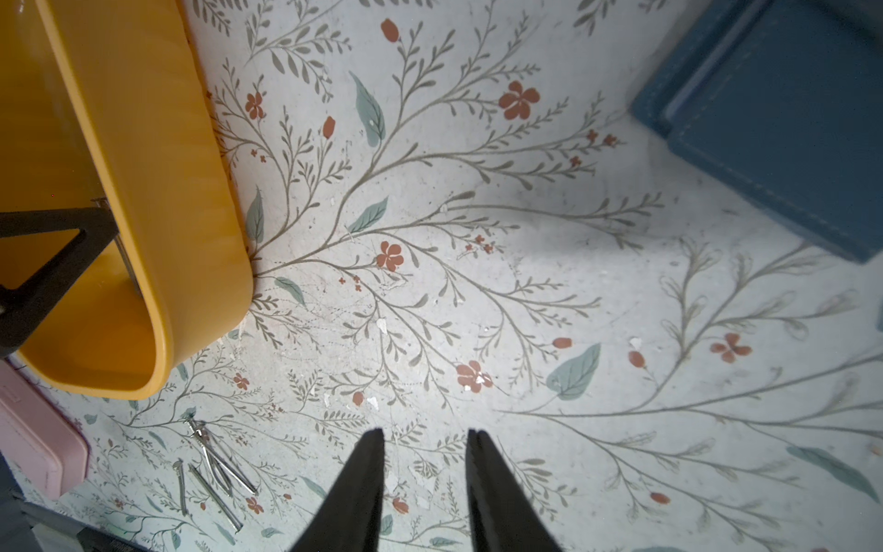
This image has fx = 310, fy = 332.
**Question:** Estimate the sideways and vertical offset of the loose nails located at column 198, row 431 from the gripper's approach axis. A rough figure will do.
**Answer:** left 20 centimeters, down 15 centimeters

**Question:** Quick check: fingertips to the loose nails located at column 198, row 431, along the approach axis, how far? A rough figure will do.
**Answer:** 12 centimeters

